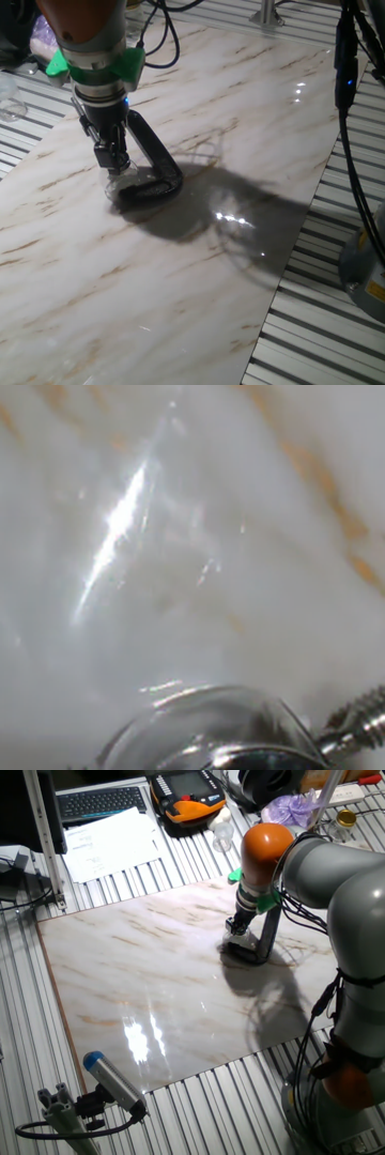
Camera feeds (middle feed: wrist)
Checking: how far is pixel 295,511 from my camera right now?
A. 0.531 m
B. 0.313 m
B
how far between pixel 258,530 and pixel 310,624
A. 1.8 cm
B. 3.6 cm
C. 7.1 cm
B
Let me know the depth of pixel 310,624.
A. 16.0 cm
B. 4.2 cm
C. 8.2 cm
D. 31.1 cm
D
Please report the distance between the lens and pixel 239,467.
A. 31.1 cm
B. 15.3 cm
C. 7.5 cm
A
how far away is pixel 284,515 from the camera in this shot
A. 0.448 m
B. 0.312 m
B
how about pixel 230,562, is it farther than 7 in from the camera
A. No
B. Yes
B
